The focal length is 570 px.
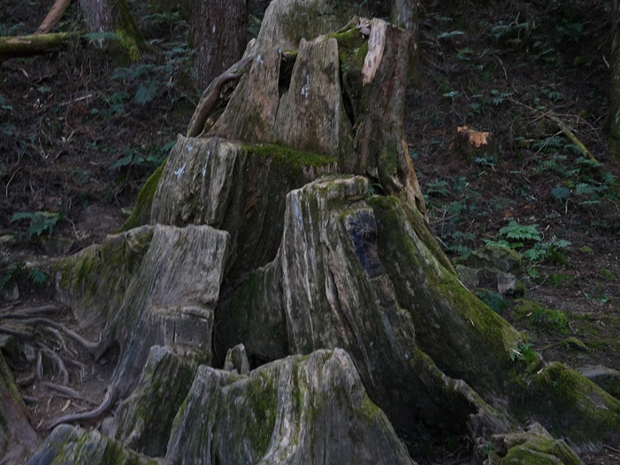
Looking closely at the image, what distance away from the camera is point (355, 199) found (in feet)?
15.7

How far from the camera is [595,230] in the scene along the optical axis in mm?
9922

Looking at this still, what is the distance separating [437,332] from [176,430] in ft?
7.85

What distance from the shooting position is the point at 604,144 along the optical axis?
40.7 feet

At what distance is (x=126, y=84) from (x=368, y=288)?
335 inches

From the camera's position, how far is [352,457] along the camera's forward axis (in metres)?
3.56

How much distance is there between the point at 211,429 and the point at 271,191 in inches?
93.7

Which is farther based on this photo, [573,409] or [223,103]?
[223,103]

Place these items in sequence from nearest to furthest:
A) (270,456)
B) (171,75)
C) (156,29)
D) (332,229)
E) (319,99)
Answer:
1. (270,456)
2. (332,229)
3. (319,99)
4. (171,75)
5. (156,29)

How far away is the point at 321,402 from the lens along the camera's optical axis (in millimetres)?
3456

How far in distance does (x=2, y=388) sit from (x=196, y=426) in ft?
4.88

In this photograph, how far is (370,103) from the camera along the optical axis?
18.3ft

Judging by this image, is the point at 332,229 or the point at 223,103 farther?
the point at 223,103

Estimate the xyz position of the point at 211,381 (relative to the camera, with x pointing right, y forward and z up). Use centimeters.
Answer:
(-63, 359, -95)

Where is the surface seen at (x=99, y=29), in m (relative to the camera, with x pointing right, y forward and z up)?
(-4.59, 12.55, 4.41)

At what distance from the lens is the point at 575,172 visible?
11348 millimetres

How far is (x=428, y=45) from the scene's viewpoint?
52.0ft

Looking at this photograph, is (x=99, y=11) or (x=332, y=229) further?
(x=99, y=11)

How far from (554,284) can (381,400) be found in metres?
4.71

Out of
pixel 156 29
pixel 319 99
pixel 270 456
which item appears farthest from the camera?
pixel 156 29

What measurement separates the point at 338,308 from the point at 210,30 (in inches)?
233

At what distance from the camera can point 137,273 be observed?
4795 millimetres

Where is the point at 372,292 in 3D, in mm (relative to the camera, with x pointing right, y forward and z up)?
(497, 4536, -476)
